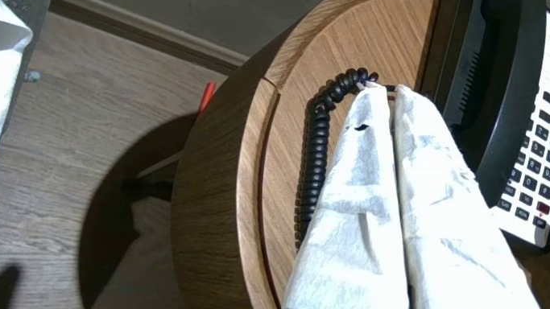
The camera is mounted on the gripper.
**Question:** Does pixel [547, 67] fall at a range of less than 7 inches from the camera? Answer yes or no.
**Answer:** no

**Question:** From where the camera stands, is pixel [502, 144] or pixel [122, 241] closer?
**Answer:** pixel [502, 144]

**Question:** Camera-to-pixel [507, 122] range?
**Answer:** roughly 13.9 inches

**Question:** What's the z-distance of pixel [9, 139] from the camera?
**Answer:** roughly 33.3 inches

